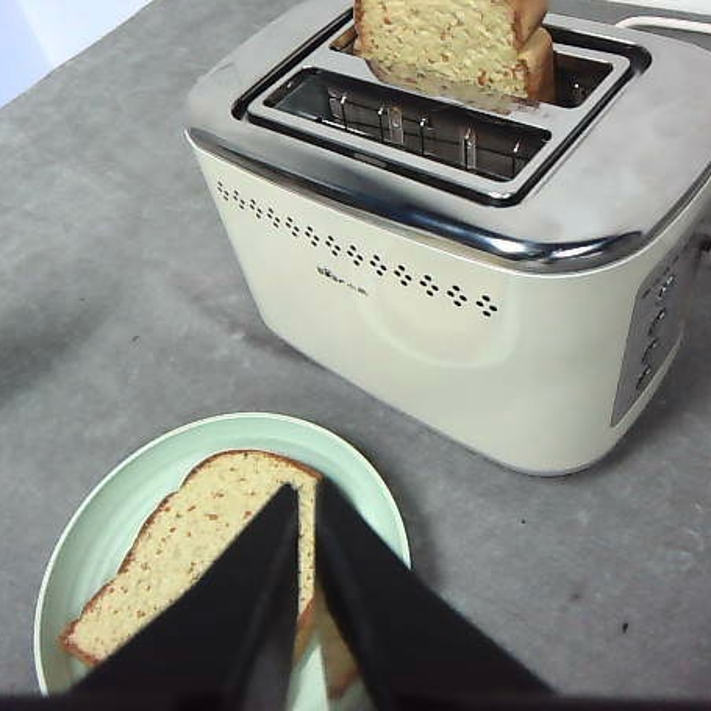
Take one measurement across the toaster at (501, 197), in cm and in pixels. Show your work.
Actual size ≈ 28.5 cm
Edges: (296, 6), (672, 358)
Apparent size = √((672 − 296)² + (358 − 6)²) = 515 px
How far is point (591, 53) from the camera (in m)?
0.322
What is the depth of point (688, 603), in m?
0.337
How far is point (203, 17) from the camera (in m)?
0.860
